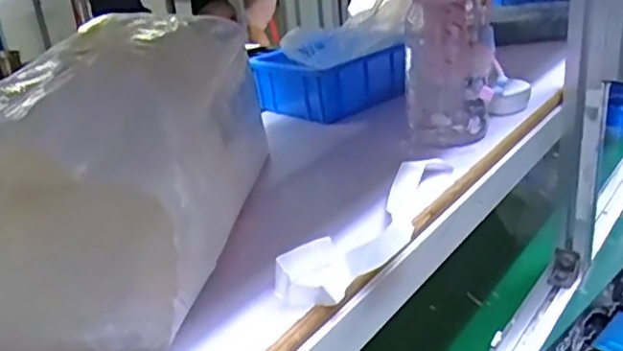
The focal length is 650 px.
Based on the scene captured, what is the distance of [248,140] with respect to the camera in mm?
552

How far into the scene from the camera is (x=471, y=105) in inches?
23.56

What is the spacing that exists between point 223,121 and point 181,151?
85mm

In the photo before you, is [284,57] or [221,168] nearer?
[221,168]

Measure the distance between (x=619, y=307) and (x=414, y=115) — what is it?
33.4cm

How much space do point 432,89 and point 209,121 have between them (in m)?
0.247

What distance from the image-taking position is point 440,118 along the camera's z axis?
2.001 ft

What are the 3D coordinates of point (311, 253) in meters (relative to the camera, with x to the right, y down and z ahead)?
(0.000, 0.052, 0.434)

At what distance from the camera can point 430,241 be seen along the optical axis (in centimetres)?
48.2

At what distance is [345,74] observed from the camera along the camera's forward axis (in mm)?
701

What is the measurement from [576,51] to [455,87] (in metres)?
0.185

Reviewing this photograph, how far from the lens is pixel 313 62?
0.736 meters

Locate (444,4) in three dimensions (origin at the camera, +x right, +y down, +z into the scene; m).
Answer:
(0.117, -0.151, 0.573)

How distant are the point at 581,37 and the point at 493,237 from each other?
1.010 ft

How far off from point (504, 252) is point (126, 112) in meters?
0.621

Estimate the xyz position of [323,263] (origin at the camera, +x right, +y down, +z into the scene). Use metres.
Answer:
(0.008, 0.057, 0.422)

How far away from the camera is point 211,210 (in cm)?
43.2

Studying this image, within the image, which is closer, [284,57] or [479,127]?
[479,127]

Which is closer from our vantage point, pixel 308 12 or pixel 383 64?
pixel 383 64

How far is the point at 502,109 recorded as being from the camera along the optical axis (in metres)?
0.697

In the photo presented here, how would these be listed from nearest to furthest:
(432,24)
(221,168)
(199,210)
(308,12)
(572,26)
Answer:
(199,210)
(221,168)
(432,24)
(572,26)
(308,12)

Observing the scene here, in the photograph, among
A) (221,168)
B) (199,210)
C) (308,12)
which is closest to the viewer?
(199,210)

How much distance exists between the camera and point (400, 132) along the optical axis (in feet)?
2.157
